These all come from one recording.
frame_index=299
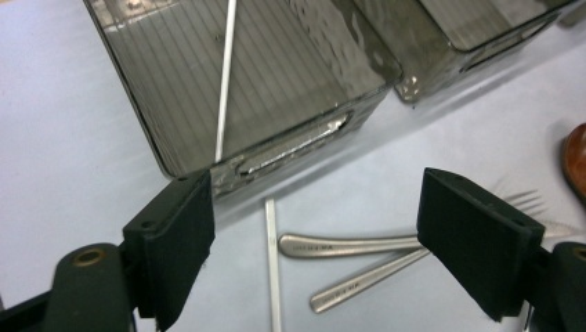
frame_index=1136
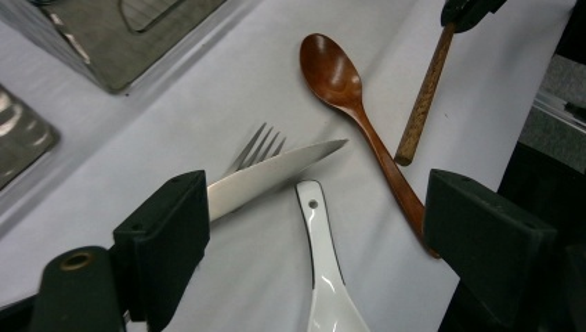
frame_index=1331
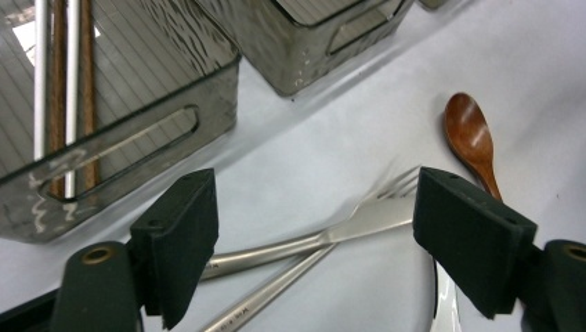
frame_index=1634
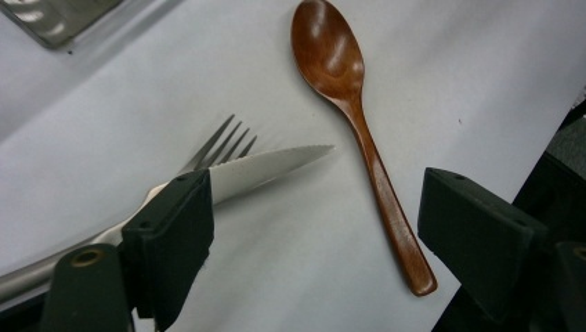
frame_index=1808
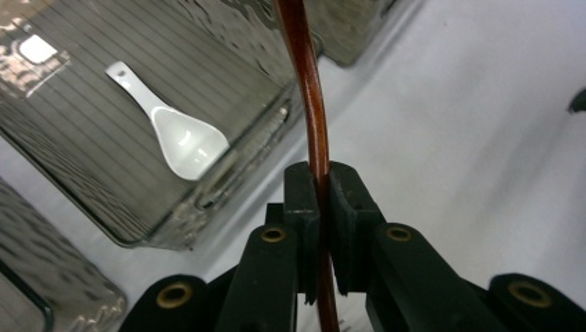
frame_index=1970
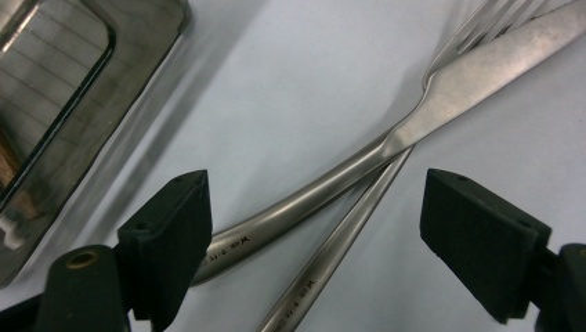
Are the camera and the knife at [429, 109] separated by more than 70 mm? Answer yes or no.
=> yes
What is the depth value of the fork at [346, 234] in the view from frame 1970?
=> Roughly 131 mm from the viewpoint.
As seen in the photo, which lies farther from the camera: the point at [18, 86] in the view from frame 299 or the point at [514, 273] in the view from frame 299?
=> The point at [18, 86] in the view from frame 299 sits farther back.
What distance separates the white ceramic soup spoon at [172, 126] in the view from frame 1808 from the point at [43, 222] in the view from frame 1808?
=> Estimated: 108 mm.
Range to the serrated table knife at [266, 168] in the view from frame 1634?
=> 154 mm from the camera.
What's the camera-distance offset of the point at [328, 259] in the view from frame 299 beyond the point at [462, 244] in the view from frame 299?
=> Just about 144 mm.
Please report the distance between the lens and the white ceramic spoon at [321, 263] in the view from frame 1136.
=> I'd say 174 mm.
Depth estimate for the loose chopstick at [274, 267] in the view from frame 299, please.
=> Looks like 220 mm.
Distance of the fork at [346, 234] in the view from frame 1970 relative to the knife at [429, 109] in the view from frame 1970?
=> That's roughly 63 mm.
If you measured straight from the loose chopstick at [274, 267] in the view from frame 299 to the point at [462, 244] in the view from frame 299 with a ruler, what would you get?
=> Approximately 160 mm.
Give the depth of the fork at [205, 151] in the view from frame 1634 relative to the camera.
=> I'd say 172 mm.
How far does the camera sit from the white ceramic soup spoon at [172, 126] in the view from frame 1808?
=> That's 221 mm.
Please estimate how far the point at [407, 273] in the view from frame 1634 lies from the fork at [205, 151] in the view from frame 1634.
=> Just about 131 mm.
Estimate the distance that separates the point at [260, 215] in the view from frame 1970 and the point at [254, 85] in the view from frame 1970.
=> That's roughly 59 mm.
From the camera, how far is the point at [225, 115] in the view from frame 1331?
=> Around 203 mm.
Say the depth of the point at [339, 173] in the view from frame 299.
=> 244 mm, roughly.
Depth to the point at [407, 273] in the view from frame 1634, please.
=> Around 164 mm.
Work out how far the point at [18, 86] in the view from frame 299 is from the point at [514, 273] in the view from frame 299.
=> About 333 mm.
